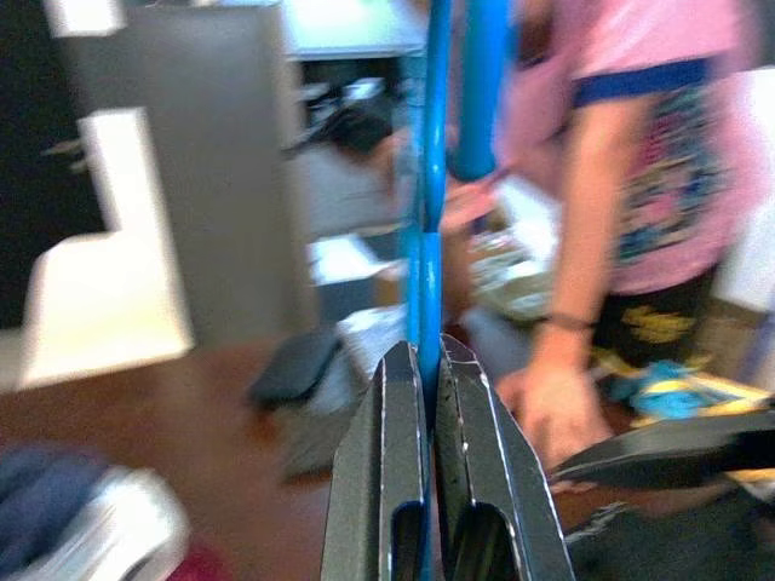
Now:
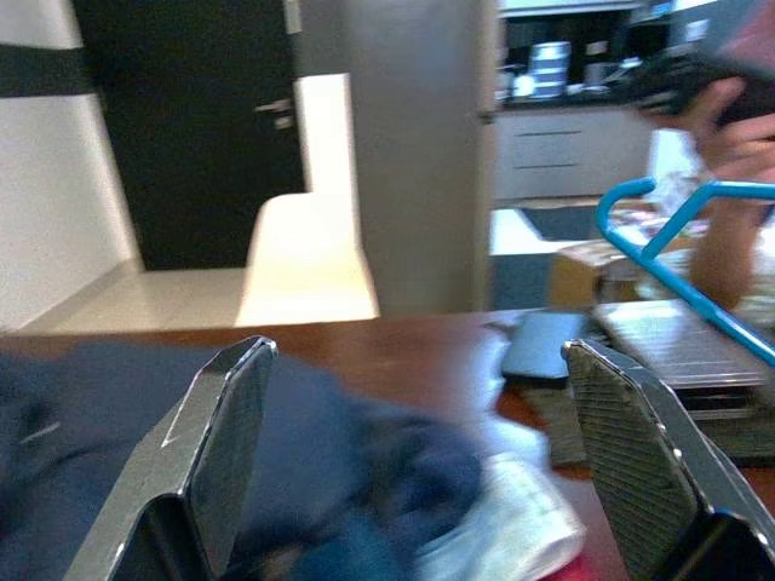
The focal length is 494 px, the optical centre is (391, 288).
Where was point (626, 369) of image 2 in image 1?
on the gripper
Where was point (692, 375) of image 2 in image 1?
hidden
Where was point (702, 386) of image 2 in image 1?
hidden
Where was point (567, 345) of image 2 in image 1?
moved
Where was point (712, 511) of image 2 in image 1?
on the gripper
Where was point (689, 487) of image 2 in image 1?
on the gripper
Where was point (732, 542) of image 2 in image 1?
on the gripper
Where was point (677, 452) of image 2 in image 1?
on the gripper
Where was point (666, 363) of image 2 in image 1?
hidden
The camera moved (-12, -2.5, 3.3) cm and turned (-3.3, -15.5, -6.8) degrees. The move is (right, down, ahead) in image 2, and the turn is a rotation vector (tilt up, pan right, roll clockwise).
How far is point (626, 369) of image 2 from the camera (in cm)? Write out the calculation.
Match in image 1: it moves with the camera, so can't triangulate
Depth by eye ≈ 9.0 cm
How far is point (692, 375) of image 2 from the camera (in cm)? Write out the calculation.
Match in image 1: hidden, so can't triangulate
Depth by eye ≈ 42.6 cm
